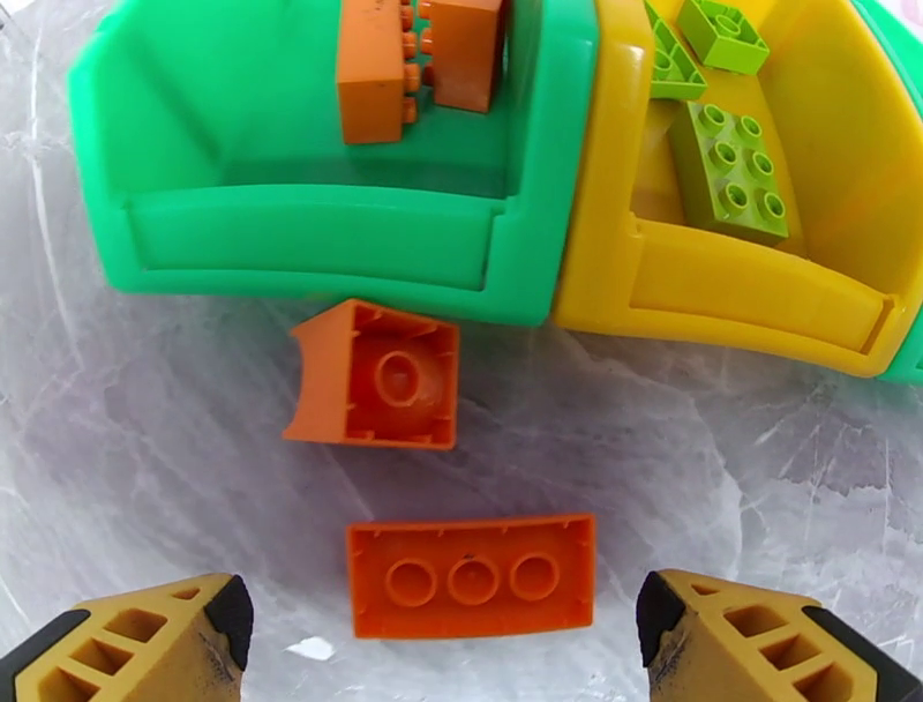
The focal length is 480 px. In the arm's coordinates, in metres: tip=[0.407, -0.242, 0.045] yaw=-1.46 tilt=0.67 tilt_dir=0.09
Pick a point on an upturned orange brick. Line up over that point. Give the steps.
Upturned orange brick: pixel (375, 375)
Going straight down, the gripper lands at: (453, 574)
Error right in the image ~ -0.019 m
Error up in the image ~ 0.048 m
Image right, in the arm's axes = (cos(yaw), sin(yaw)) = (cos(-1.46), sin(-1.46)) = (0.111, -0.994)
Image up, in the arm's axes = (-sin(yaw), cos(yaw)) = (0.994, 0.111)
Move = error right * image right + error up * image up = -0.019 * (0.111, -0.994) + 0.048 * (0.994, 0.111) = (0.046, 0.024) m
Target = tip + move = (0.407, -0.242) + (0.046, 0.024) = (0.453, -0.218) m
Length of the move = sqrt(0.046**2 + 0.024**2) = 0.052 m
Lined up already (within 0.02 m)? 0.052 >= 0.02, so no
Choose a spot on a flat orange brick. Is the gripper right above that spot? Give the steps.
Flat orange brick: pixel (471, 575)
Going straight down, the gripper lands at: (453, 574)
Error right in the image ~ 0.005 m
Error up in the image ~ -0.001 m
Image right, in the arm's axes = (cos(yaw), sin(yaw)) = (cos(-1.46), sin(-1.46)) = (0.111, -0.994)
Image up, in the arm's axes = (-sin(yaw), cos(yaw)) = (0.994, 0.111)
Move = error right * image right + error up * image up = 0.005 * (0.111, -0.994) + (-0.001) * (0.994, 0.111) = (0.000, -0.005) m
Target = tip + move = (0.407, -0.242) + (0.000, -0.005) = (0.407, -0.247) m
Length of the move = sqrt(0.000**2 + (-0.005)**2) = 0.005 m
Lined up (within 0.02 m)? 0.005 < 0.02, so yes
